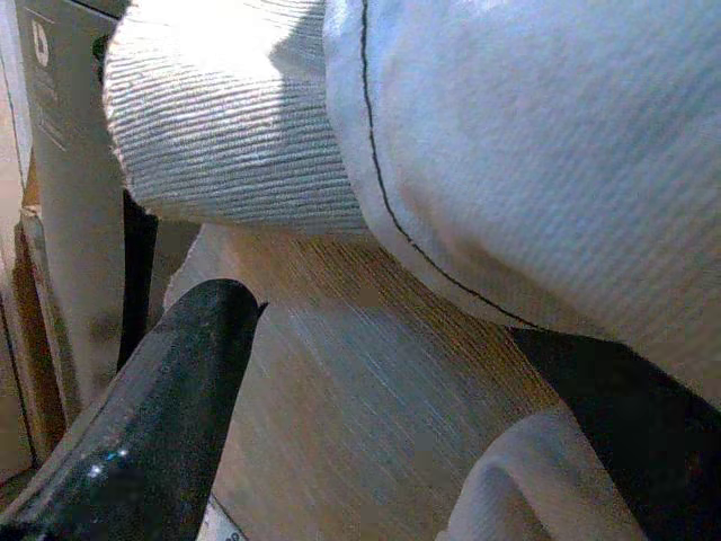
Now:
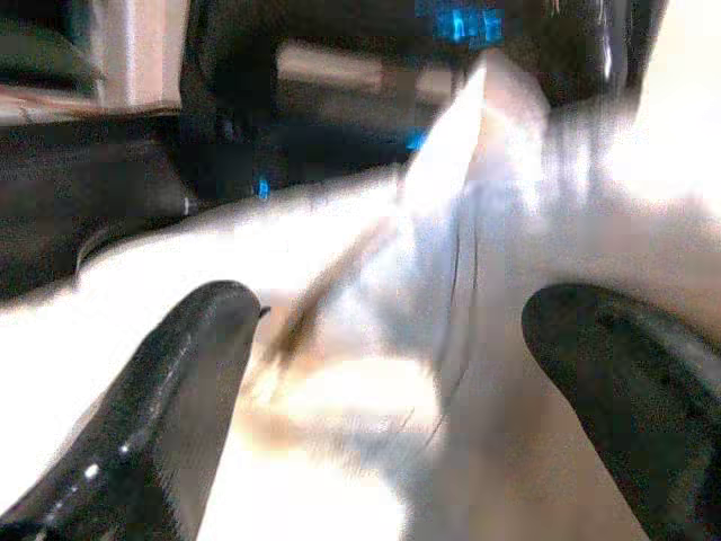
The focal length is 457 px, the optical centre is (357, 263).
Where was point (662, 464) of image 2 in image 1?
on the gripper
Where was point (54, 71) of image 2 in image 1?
out of view
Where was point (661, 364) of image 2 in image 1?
on the gripper
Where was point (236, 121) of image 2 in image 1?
out of view
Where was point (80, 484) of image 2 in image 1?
on the gripper
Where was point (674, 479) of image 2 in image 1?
on the gripper
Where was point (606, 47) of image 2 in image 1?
out of view
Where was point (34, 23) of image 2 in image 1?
out of view
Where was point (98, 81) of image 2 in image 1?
out of view
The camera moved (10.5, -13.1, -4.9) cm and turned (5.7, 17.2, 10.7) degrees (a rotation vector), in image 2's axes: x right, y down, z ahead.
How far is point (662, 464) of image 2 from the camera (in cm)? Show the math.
In image 1: it moves with the camera, so can't triangulate
Depth ≈ 6.4 cm
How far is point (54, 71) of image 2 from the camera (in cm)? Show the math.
In image 1: out of view, so can't triangulate
Depth ≈ 90.2 cm
